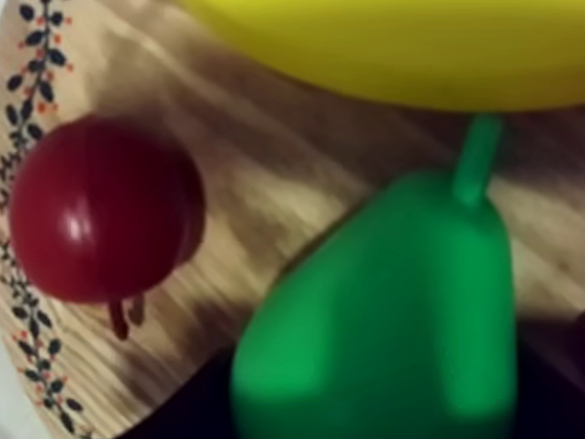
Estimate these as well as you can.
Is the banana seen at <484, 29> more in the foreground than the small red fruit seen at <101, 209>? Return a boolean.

True

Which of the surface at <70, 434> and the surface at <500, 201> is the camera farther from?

surface at <70, 434>

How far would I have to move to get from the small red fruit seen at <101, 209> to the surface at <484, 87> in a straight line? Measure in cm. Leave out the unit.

8.8

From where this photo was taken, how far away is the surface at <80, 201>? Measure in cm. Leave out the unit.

12.1

